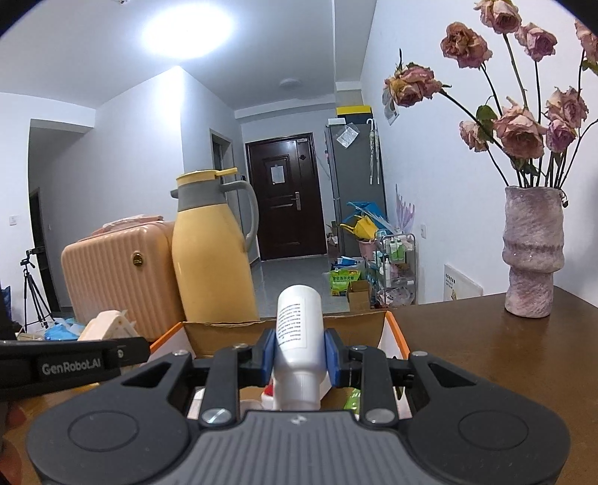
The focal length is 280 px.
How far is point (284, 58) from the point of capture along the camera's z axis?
257.6 cm

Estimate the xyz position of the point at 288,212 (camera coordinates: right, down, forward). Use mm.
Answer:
(-196, -961, 4614)

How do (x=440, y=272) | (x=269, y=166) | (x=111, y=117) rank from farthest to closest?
(x=269, y=166) → (x=111, y=117) → (x=440, y=272)

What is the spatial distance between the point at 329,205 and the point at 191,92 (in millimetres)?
2773

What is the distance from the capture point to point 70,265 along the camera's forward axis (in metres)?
0.456

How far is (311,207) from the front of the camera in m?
4.547

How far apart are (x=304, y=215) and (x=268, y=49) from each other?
9.039 ft

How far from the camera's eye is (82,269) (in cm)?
45.6

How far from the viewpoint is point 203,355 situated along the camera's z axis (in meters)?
0.433

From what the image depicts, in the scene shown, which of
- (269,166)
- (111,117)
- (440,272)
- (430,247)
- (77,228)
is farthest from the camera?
(269,166)

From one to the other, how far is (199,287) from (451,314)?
46.4 centimetres

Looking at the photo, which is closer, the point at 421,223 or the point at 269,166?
the point at 421,223

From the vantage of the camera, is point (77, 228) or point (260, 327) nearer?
point (260, 327)

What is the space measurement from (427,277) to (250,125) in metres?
4.031

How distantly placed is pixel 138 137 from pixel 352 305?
2800mm

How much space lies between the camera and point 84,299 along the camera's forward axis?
0.472 metres

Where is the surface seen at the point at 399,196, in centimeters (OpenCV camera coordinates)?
(84.0, -61.8, 218.6)

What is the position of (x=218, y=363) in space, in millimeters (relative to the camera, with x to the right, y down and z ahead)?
(-26, 30, 82)

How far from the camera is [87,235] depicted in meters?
2.773

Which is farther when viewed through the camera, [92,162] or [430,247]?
[92,162]

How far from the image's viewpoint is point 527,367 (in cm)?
26.9

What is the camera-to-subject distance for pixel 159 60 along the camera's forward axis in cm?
201.3

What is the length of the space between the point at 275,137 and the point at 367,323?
4.617 metres
